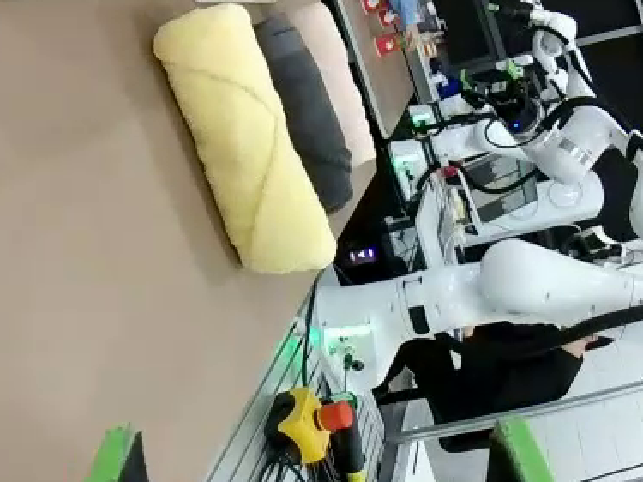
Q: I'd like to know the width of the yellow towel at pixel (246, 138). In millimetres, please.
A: Just about 72 mm.
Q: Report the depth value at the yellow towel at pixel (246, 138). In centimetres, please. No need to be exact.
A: 46 cm, roughly.
